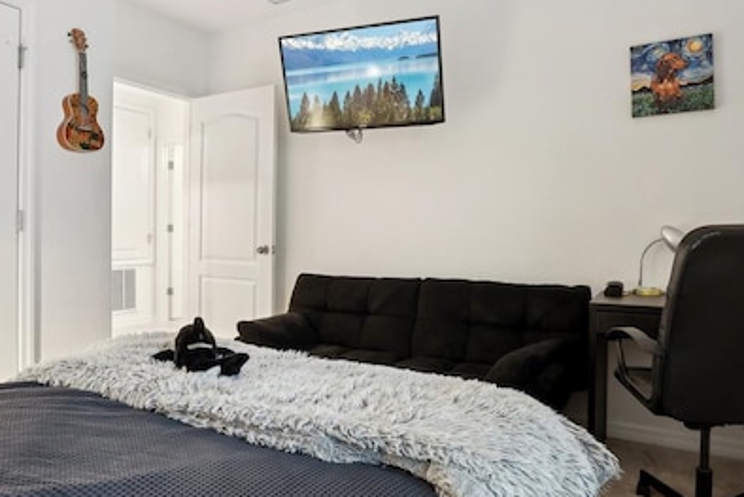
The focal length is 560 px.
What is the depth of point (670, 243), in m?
2.711
